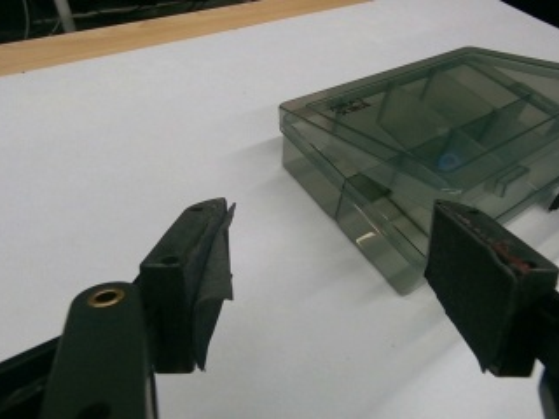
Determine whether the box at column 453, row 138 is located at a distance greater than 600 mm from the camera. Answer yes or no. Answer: no
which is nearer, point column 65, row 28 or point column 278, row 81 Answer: point column 278, row 81
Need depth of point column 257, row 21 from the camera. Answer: roughly 443 mm
